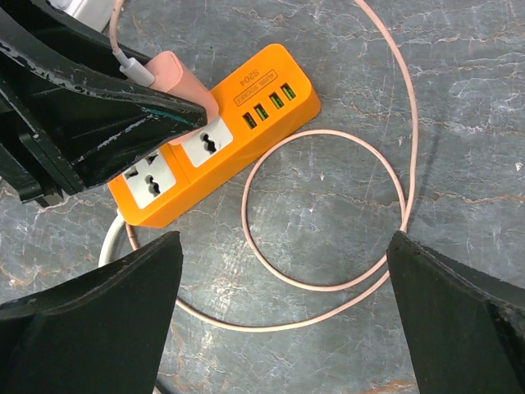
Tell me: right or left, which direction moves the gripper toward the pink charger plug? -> left
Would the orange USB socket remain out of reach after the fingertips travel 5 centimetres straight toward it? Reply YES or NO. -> YES
